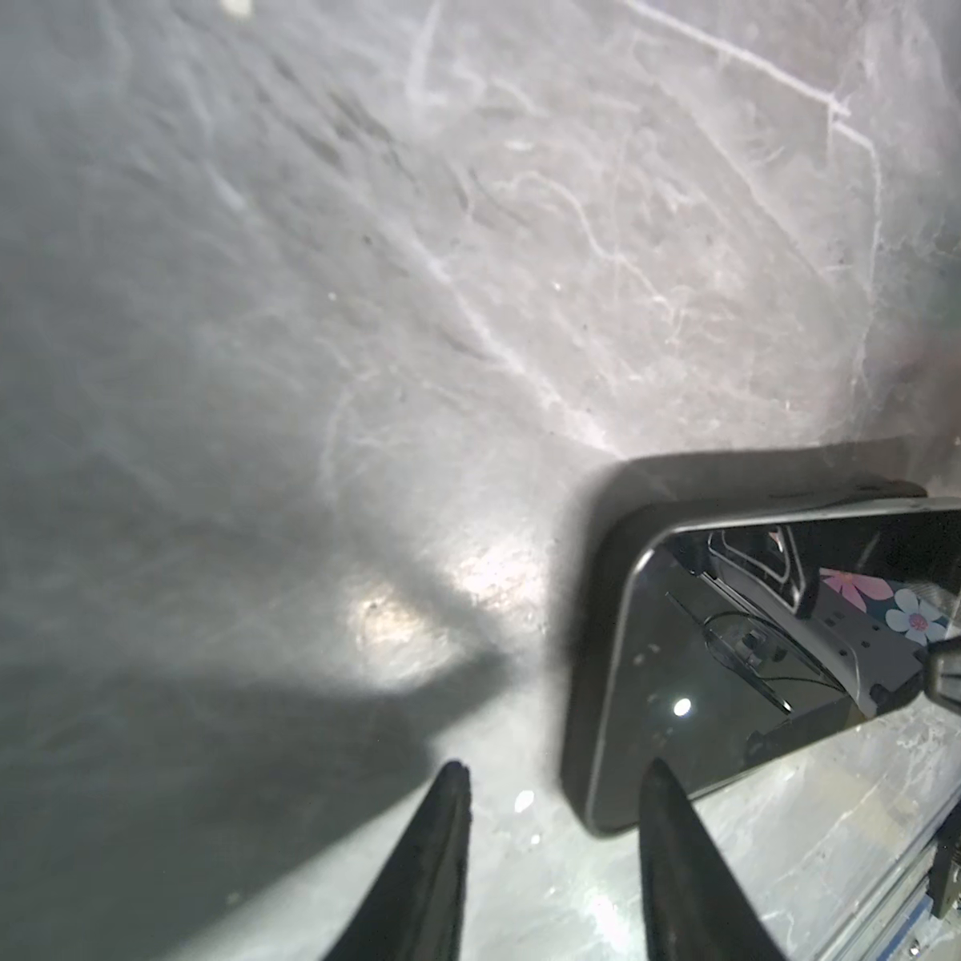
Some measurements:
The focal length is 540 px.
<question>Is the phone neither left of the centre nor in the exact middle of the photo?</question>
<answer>yes</answer>
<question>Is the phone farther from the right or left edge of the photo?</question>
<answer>left</answer>
